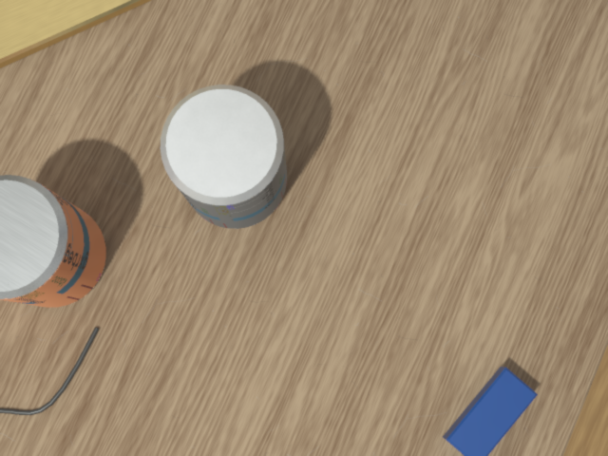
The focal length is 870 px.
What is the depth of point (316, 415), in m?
0.604
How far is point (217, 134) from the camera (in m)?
0.519
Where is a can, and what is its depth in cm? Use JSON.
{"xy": [46, 246], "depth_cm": 51.0}
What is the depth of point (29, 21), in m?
0.631
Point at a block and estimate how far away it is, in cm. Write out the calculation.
Pixel: (490, 414)
Opposite edges: (472, 401), (508, 430)
Size in pixels = √((508 - 472)² + (430 - 401)²) = 46 px
Physical size ≈ 3.0 cm
Depth = focal length · physical size / size in pixels = 870 · 3.0 / 46 = 56.7 cm
